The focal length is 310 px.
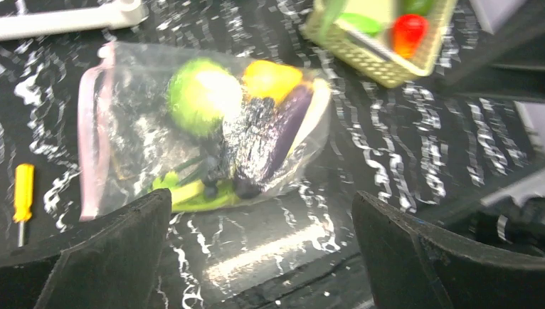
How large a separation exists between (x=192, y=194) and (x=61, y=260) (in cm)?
31.5

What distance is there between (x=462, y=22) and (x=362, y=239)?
0.696 metres

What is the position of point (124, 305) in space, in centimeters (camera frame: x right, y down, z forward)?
(-5.1, 5.2, 10.2)

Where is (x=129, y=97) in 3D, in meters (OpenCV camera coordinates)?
(-0.176, -0.069, 0.375)

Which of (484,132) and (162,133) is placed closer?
(162,133)

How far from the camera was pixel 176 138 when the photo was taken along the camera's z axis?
0.384m

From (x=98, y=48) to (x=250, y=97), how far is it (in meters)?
0.238

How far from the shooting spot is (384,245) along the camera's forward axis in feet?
0.366

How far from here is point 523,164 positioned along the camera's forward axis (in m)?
0.625

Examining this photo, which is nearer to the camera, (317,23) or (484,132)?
(317,23)

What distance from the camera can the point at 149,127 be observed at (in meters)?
0.379

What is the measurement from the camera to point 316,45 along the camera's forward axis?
1.768 feet

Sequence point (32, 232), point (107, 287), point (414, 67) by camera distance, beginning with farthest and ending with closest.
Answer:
point (414, 67) > point (32, 232) > point (107, 287)

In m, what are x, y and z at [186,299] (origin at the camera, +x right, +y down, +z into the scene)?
(-0.117, 0.197, 0.409)

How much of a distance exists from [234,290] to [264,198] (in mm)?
135

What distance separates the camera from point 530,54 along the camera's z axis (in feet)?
0.665

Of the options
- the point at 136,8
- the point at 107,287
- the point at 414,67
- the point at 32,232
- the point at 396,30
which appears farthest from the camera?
the point at 396,30

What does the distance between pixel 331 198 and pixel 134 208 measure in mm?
411

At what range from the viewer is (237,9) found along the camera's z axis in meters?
0.509

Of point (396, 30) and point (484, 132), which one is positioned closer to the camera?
point (396, 30)

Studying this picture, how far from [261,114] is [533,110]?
2.088 feet

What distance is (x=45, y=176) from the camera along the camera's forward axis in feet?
1.273

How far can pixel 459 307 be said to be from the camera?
2.74 inches
